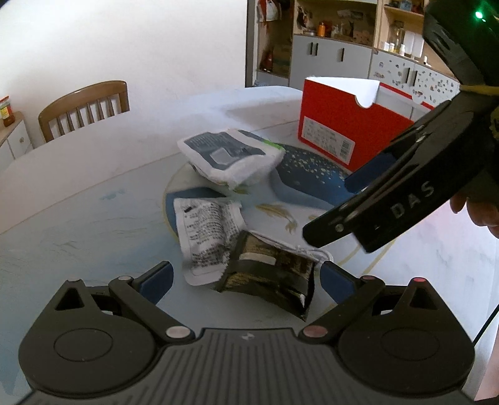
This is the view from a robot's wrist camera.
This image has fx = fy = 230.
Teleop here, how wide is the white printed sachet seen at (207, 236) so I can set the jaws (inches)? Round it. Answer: roughly 2 inches
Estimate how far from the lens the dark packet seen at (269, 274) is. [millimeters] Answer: About 151 millimeters from the camera.
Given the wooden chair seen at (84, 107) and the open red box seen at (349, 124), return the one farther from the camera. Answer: The wooden chair is deeper.
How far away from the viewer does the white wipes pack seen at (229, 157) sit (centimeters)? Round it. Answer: That's 25 centimeters.
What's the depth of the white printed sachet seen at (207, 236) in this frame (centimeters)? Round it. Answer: It's 19 centimeters away.
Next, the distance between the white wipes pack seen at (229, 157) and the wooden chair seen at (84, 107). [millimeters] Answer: Roughly 1010 millimeters.
